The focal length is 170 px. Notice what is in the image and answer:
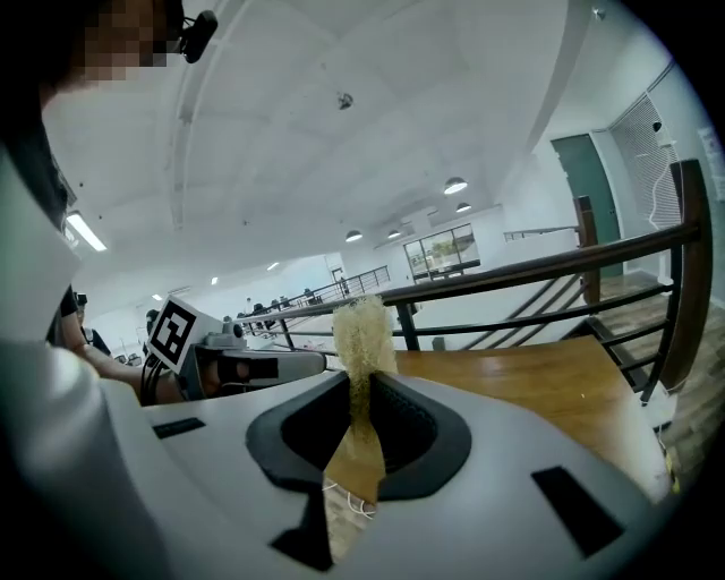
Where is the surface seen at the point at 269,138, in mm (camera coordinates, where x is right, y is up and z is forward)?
(-1483, 2442, 2068)

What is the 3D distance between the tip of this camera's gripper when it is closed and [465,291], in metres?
0.687

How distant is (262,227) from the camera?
13.246ft

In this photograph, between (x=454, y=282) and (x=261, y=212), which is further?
(x=261, y=212)

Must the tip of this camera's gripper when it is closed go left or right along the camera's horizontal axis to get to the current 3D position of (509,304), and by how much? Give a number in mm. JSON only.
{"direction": "right", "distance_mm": 1735}

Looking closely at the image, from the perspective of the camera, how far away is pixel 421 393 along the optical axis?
0.233ft

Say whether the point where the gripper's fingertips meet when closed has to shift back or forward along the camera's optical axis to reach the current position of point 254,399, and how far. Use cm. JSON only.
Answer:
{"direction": "back", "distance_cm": 4.5}

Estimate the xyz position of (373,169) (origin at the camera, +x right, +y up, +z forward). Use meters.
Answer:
(0.334, 2.938, 3.740)

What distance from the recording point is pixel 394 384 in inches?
3.33

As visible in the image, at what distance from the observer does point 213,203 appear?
281.3cm

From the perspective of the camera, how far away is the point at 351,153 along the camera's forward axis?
3.070 m

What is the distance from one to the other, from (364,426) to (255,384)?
0.110 m

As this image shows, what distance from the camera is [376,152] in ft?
10.440

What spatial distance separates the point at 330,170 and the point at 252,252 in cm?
292.9

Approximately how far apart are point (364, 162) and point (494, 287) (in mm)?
4105

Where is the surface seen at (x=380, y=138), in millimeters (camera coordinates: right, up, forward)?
(410, 3020, 2805)

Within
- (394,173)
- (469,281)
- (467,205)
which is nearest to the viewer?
(469,281)

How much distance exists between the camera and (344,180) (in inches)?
153.94

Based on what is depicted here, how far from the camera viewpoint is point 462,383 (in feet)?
1.515

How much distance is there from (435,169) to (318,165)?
3.191 meters

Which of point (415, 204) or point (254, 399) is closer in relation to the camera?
point (254, 399)

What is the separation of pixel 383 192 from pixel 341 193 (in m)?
1.348

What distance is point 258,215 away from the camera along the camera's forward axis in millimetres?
3850

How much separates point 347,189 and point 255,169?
243.4 cm

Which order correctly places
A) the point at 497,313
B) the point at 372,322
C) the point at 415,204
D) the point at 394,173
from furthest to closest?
the point at 415,204
the point at 394,173
the point at 497,313
the point at 372,322

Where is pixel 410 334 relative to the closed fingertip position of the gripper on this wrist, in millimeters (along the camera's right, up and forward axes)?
(274, -194, 757)

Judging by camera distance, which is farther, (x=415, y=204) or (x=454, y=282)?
(x=415, y=204)
